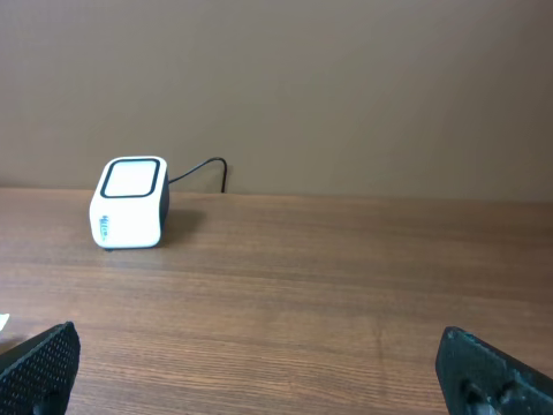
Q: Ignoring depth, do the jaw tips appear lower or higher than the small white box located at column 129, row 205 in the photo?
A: In the photo, the jaw tips appear lower than the small white box located at column 129, row 205.
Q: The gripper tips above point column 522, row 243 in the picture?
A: No.
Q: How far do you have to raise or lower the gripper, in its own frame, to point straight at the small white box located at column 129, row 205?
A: The up/down offset of the small white box located at column 129, row 205 from the tool axis, in the gripper frame, is 12.4 cm down.
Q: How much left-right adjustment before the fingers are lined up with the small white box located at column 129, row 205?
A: For the small white box located at column 129, row 205: 16.4 cm left.
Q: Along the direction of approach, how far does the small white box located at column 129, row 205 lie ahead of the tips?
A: 35.6 cm.
